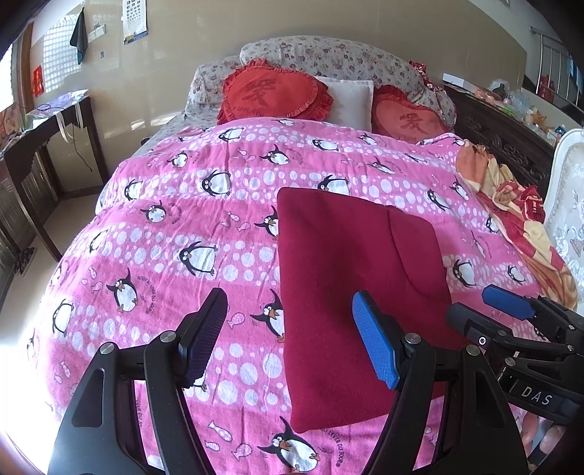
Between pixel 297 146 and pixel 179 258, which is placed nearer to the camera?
pixel 179 258

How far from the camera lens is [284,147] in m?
0.39

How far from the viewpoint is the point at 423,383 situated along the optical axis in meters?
0.05

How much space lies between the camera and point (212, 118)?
31.99 inches

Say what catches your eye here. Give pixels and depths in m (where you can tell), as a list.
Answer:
- dark red garment [350, 292]
- white pillow [347, 99]: 0.732 m
- pink penguin bedspread [183, 227]: 0.300 m
- dark desk [40, 146]

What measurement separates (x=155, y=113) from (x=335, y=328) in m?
1.56

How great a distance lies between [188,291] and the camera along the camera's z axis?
0.795 ft

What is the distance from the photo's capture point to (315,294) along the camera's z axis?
183mm

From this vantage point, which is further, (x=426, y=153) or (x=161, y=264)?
(x=426, y=153)

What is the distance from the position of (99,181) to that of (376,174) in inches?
79.74

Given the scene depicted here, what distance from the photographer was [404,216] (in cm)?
24.4

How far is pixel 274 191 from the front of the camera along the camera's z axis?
35.2cm

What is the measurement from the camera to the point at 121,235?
0.27 metres

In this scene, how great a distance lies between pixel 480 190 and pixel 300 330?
0.60m

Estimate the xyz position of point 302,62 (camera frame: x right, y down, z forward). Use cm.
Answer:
(5.7, -76.0, 74.8)

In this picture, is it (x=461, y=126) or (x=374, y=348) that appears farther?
(x=461, y=126)

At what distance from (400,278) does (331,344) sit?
9.9 centimetres

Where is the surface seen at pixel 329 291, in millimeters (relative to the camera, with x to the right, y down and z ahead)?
(35, 44, 186)
